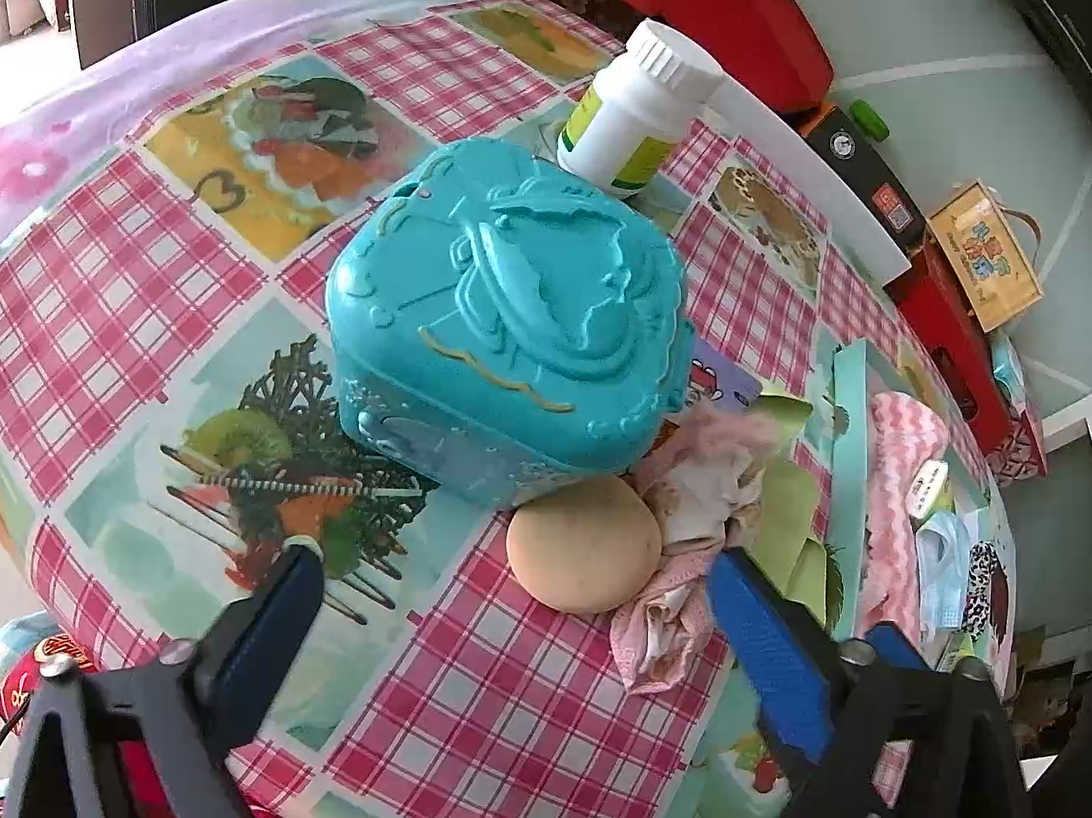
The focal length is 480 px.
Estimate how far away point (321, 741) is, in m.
0.115
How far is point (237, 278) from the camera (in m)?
0.162
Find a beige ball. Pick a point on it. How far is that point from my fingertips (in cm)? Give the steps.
Where the fingertips would meet: at (511, 542), depth ≈ 13.1 cm
Beige ball: at (583, 548), depth ≈ 14.9 cm
Forward = object depth − fingertip depth = 14.9 − 13.1 = 1.8 cm
Right of the fingertips ≈ 2.3 cm
Down from the fingertips ≈ 0.7 cm
Total distance = √(forward² + right² + down²) = √(1.8² + 2.3² + 0.7²) = 3.0 cm
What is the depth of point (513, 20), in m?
0.310
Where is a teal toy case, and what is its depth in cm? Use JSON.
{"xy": [512, 338], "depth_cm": 9.5}
